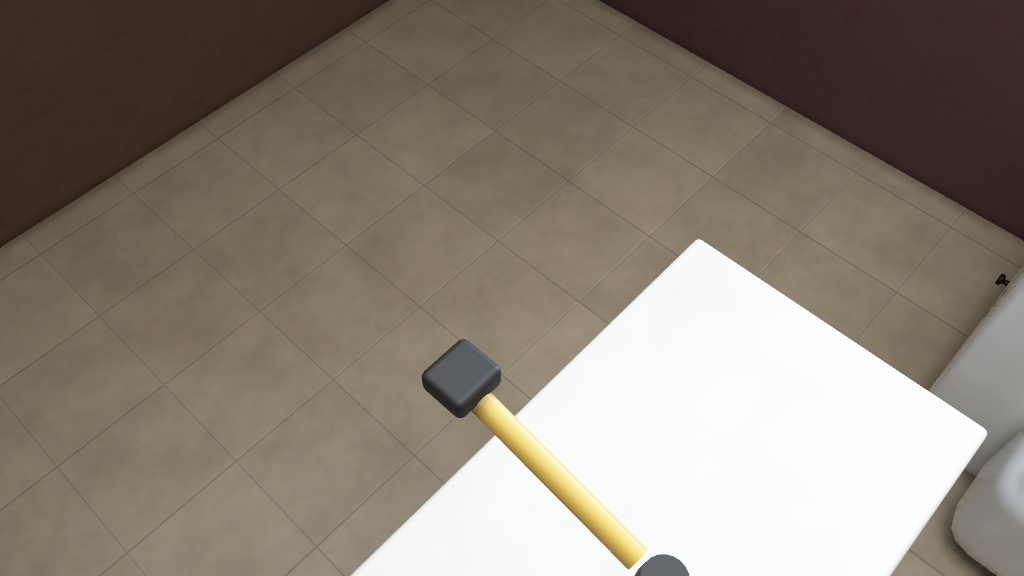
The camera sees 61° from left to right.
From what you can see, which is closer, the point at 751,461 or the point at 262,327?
the point at 751,461

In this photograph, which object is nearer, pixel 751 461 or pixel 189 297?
pixel 751 461

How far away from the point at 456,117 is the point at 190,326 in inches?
42.55

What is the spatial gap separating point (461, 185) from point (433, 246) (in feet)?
0.818

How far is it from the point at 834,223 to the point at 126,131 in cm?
218.5

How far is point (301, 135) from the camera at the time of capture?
112.31 inches

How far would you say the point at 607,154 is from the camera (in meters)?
2.793

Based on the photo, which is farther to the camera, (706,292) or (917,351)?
(917,351)

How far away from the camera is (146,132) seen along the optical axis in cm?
276.0

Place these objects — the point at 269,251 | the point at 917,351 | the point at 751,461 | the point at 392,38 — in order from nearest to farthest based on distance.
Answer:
the point at 751,461, the point at 917,351, the point at 269,251, the point at 392,38

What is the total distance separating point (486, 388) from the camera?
0.808 meters

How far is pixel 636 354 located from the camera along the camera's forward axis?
138.0cm

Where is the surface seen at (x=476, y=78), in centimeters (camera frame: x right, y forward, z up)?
(-12.2, 299.7, 72.0)

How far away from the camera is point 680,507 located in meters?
1.239

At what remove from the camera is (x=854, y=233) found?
8.548 feet

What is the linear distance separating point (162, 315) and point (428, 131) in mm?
1006

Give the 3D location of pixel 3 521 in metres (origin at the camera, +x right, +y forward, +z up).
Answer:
(-1.242, 2.132, -0.570)

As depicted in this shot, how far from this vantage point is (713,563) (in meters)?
1.194

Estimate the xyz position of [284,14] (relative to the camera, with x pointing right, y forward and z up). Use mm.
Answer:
(-757, 2902, 910)

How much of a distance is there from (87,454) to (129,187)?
2.962 feet

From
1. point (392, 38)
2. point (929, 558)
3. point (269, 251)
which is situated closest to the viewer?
point (929, 558)

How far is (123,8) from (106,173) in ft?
1.779

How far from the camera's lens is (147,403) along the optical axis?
2.309 metres
